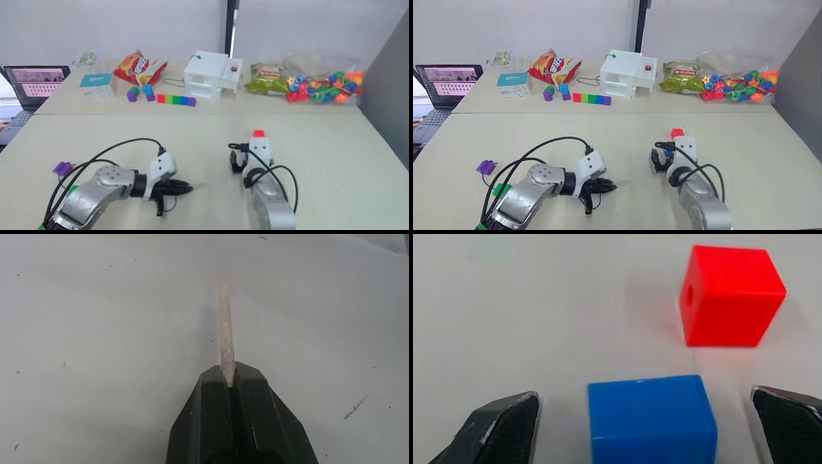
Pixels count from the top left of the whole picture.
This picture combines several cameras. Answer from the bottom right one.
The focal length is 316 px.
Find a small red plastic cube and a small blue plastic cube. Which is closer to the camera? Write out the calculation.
Small red plastic cube: pixel (730, 295), depth ≈ 10.9 cm
Small blue plastic cube: pixel (651, 432), depth ≈ 7.7 cm
Comparison: 7.7 < 10.9
Closer: small blue plastic cube
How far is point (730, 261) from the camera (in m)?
0.12
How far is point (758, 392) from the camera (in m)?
0.09
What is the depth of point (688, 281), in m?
0.13
